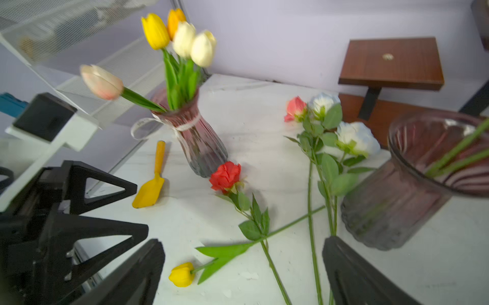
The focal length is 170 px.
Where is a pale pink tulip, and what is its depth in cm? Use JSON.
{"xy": [104, 84], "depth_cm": 22.7}
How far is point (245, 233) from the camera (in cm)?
35.7
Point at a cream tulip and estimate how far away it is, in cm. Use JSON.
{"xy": [204, 41], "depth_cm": 23.3}
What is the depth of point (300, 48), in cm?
51.7
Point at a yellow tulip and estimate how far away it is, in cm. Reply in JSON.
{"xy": [153, 26], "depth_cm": 26.1}
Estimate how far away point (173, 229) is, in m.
0.40
